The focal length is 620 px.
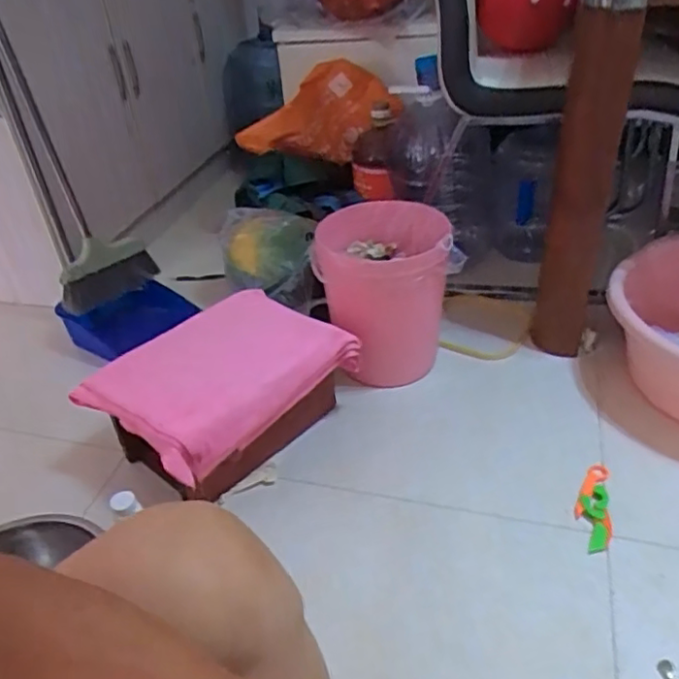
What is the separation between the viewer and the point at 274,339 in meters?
1.11

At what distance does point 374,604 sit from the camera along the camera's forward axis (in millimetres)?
912

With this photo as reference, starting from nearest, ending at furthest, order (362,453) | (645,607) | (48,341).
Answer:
(645,607) < (362,453) < (48,341)

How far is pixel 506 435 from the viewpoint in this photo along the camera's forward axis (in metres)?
1.14

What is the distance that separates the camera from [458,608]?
89.1 centimetres

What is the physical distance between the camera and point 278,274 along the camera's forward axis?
136.3cm

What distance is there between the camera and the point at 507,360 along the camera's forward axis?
129.9 centimetres

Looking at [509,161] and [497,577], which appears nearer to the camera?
[497,577]

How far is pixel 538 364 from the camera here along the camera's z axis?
1273 mm

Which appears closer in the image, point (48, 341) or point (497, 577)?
point (497, 577)

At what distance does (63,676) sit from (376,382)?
42.00 inches

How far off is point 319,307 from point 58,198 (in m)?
0.60

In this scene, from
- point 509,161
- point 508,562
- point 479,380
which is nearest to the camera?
point 508,562

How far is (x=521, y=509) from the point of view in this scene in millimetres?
1003

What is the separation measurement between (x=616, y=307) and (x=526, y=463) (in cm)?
33.6

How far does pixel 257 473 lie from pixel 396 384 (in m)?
0.37

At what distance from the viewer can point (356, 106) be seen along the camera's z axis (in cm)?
158.9

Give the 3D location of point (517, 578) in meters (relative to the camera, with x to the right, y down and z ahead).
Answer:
(0.261, 0.350, 0.912)

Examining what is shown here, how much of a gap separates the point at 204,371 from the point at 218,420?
10.6cm

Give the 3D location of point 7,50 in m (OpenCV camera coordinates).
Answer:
(-0.576, -0.501, 1.080)

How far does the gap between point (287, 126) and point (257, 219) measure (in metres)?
0.25

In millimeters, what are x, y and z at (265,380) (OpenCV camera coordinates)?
(-126, 70, 1054)

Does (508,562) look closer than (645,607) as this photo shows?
No
